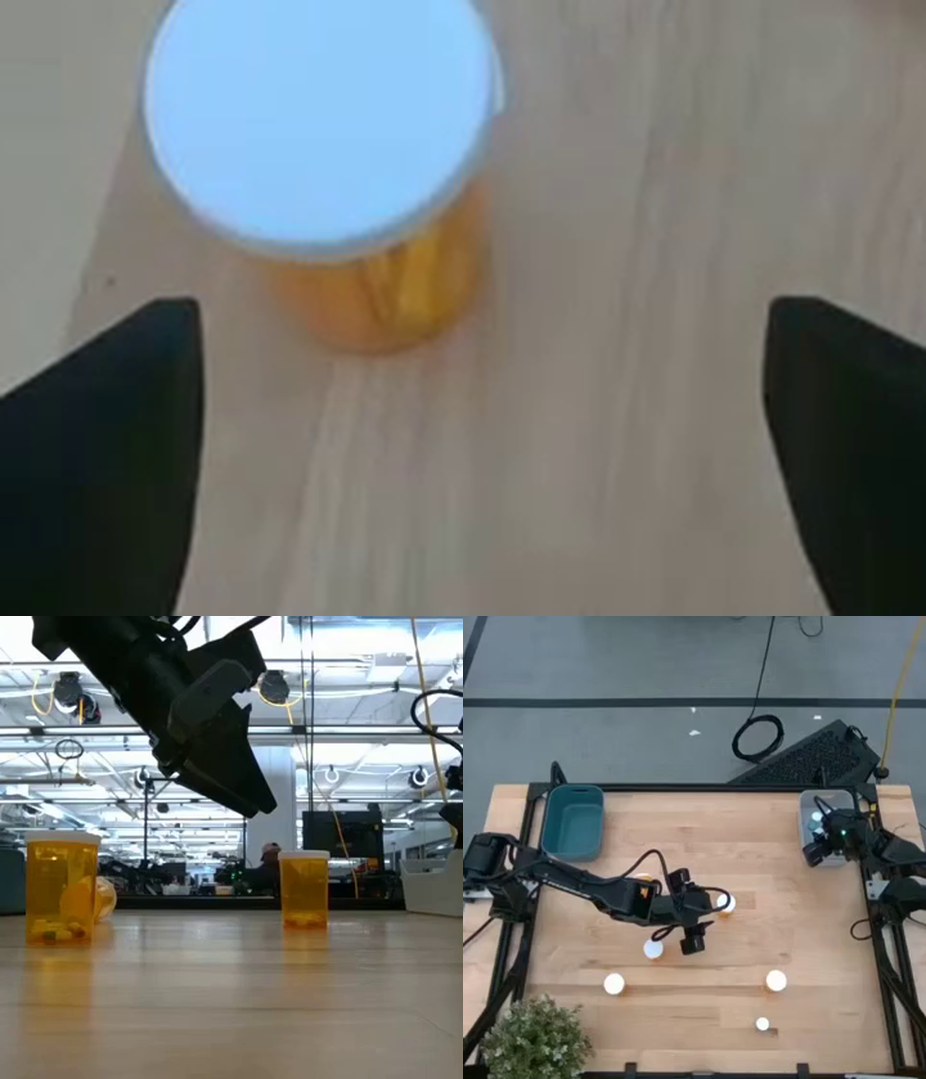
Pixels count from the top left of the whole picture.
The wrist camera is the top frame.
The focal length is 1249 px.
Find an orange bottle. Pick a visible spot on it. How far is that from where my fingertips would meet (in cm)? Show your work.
Where the fingertips would meet: at (494, 361), depth ≈ 11.0 cm
Orange bottle: at (328, 140), depth ≈ 15.3 cm
Ahead = object depth − fingertip depth = 15.3 − 11.0 = 4.3 cm
Right of the fingertips ≈ -1.6 cm
Down from the fingertips ≈ -1.9 cm
Distance = √(ahead² + right² + down²) = √(4.3² + (-1.6)² + (-1.9)²) = 5.0 cm
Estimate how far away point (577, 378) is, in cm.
20.2
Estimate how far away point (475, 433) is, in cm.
20.0
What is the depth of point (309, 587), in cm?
19.3
